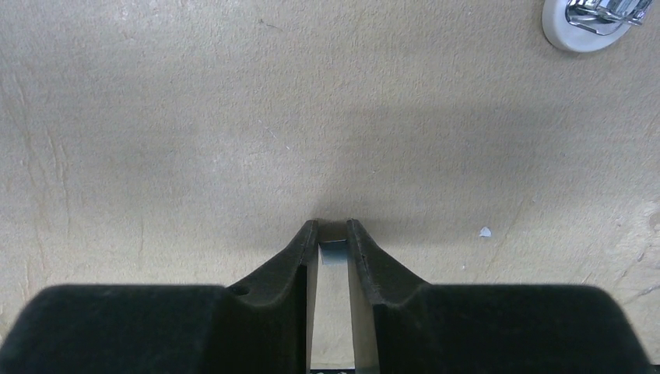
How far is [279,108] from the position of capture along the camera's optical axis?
0.128 m

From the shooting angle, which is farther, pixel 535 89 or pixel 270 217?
pixel 270 217

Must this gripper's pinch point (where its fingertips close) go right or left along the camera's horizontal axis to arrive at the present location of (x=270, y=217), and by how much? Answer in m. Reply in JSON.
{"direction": "left", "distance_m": 0.028}

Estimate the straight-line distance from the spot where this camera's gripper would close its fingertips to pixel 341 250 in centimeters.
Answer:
1.2

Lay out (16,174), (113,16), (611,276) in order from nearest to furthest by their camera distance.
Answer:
(113,16) < (16,174) < (611,276)

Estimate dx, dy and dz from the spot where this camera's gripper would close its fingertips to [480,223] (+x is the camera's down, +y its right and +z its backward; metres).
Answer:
(-0.001, 0.067, -0.002)

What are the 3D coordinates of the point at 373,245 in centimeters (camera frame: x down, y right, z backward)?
(1.7, 1.2, -11.0)

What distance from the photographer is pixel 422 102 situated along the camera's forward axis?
0.416ft

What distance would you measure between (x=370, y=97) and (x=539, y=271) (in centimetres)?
12.1

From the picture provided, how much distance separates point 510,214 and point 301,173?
0.308ft

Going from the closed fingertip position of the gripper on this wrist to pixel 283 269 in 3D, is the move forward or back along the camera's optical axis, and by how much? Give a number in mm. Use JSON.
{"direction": "back", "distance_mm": 60}

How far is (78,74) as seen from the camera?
122 mm

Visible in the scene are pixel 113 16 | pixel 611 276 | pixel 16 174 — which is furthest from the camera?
pixel 611 276

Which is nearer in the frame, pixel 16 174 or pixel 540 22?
pixel 540 22

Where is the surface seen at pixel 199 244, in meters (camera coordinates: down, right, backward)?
(0.024, -0.064, -0.157)

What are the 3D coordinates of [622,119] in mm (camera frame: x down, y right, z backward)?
(-28, 111, -129)

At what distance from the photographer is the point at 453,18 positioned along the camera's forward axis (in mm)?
114

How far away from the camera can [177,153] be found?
5.37 inches

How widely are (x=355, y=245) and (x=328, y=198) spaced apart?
1.46 inches

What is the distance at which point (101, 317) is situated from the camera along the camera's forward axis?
1.28 inches

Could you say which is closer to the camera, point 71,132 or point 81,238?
point 71,132

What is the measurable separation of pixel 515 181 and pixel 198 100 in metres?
0.132

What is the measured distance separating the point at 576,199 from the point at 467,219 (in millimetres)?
47

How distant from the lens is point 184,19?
11.4cm

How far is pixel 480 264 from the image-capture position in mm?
163

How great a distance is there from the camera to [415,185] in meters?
0.143

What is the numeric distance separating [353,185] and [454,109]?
49mm
